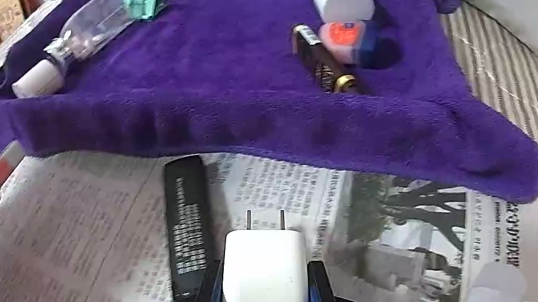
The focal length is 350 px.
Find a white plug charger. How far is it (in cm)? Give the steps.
Location: (265, 268)
Edges: (223, 272), (307, 272)
Size in pixels = 307 - 223 = 84 px
True size ~ 2.6 cm
Distance = focal length * true size / size in pixels = 350 * 2.6 / 84 = 10.8 cm
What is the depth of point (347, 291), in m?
0.131
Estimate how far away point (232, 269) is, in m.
0.106
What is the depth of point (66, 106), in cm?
17.1
